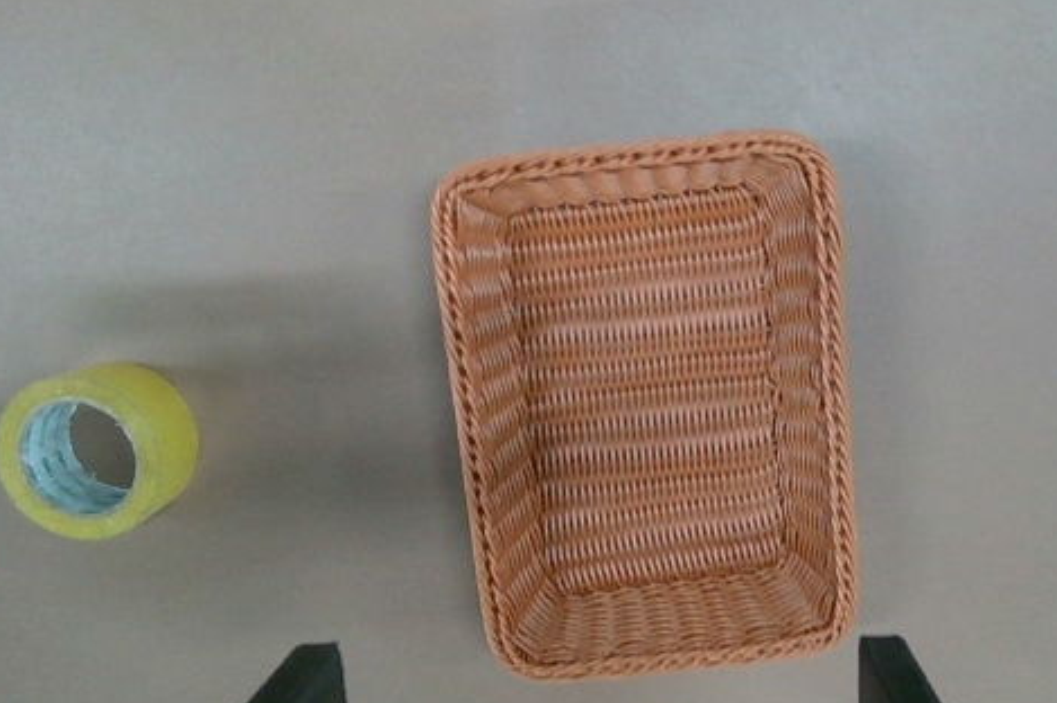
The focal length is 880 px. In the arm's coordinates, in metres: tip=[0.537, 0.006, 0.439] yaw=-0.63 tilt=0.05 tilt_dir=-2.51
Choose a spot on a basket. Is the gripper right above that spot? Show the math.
Basket: at (643, 294)
Going straight down, the gripper lands at: (648, 321)
Offset right in the image ~ -0.003 m
Offset up in the image ~ 0.019 m
Image right, in the arm's axes = (cos(yaw), sin(yaw)) = (cos(-0.63), sin(-0.63)) = (0.808, -0.589)
Image up, in the arm's axes = (-sin(yaw), cos(yaw)) = (0.589, 0.808)
Move = offset right * image right + offset up * image up = -0.003 * (0.808, -0.589) + 0.019 * (0.589, 0.808) = (0.009, 0.017) m
Target = tip + move = (0.537, 0.006) + (0.009, 0.017) = (0.546, 0.023) m
Length of the move = sqrt(0.009**2 + 0.017**2) = 0.019 m
Lined up (within 0.02 m)? 0.019 < 0.02, so yes
